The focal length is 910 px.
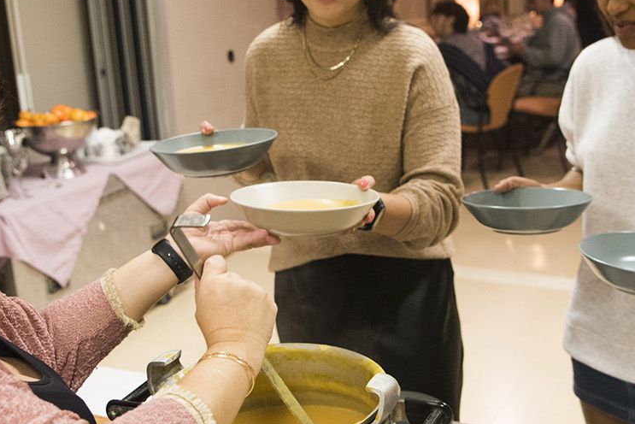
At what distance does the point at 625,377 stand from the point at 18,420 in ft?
3.47

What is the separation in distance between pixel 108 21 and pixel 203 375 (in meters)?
3.69

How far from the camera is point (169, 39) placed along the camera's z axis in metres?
4.11

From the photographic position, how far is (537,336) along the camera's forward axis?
342 centimetres

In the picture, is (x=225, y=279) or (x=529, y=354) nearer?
(x=225, y=279)

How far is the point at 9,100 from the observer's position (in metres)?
4.08

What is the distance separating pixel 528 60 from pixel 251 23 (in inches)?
108

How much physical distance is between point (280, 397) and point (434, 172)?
54 cm

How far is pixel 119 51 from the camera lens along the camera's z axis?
4263 mm

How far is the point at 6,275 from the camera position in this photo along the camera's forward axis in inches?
127

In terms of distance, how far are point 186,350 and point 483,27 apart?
4.66m

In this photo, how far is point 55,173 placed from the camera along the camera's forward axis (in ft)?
11.7

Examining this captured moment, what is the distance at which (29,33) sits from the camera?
423cm

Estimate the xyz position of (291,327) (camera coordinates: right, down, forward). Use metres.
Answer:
(-0.05, 0.21, 1.68)

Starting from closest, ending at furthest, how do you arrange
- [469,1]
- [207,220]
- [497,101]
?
[207,220]
[497,101]
[469,1]

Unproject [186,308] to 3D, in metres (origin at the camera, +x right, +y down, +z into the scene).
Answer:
(-0.55, 0.41, 3.91)

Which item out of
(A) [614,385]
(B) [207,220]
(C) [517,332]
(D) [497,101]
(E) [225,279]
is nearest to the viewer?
(E) [225,279]

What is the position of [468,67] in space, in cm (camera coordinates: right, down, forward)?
(84, -80, 500)

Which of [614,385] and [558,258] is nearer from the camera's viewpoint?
[614,385]

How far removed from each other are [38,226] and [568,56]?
12.2ft

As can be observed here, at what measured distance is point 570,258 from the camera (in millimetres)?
4307

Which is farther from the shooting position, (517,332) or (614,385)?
(517,332)

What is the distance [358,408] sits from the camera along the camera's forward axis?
103 centimetres
